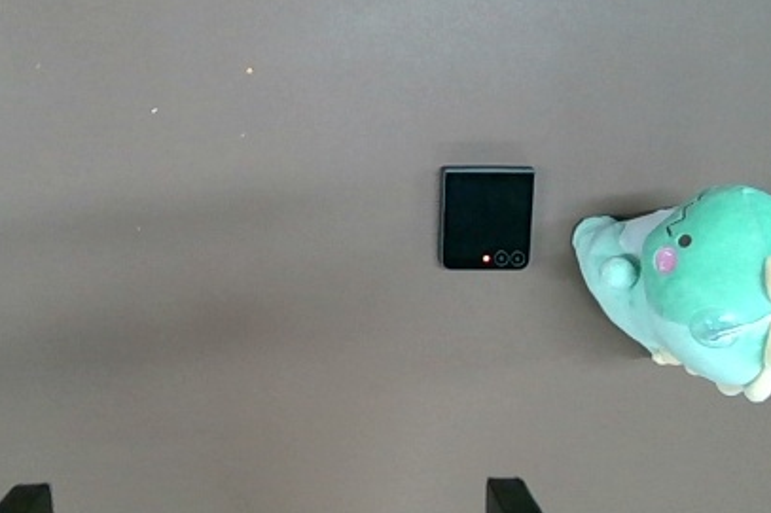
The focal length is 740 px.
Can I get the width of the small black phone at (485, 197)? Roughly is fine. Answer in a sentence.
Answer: A grasp on the small black phone at (485, 197) requires a jaw opening of about 0.07 meters.
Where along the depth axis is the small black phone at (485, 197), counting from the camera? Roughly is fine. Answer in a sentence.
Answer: Seen from the camera, the small black phone at (485, 197) lies at a depth of 0.58 meters.
